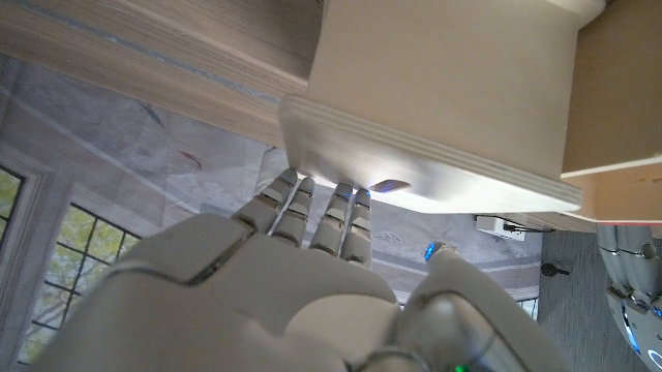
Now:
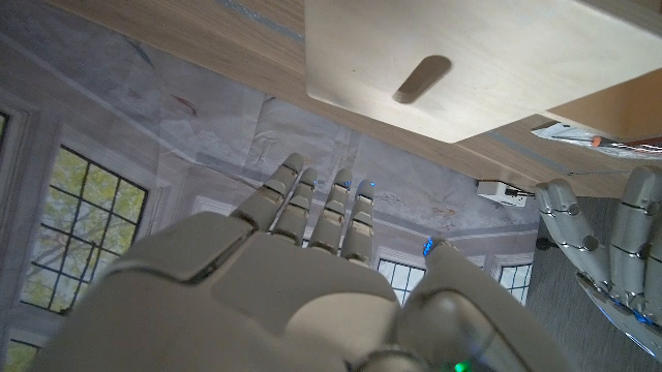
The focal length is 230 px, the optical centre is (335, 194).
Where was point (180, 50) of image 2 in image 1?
[188, 111]
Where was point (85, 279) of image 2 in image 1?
hidden
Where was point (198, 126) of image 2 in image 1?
[202, 178]
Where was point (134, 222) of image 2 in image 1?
hidden
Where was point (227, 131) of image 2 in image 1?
[230, 182]
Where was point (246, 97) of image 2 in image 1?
[249, 149]
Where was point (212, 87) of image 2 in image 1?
[217, 141]
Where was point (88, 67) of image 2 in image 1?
[102, 130]
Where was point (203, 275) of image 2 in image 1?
on the gripper
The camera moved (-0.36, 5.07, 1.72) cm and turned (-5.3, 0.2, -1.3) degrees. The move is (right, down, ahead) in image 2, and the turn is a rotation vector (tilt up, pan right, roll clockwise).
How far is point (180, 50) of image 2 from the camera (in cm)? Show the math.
Same point in image 1: (188, 111)
Lens distortion: small, but non-square pixels can throw off triangulation
Depth by eye ≈ 46.1 cm
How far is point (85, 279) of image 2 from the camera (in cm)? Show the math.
Same point in image 1: hidden, so can't triangulate
Depth by eye ≈ 47.8 cm
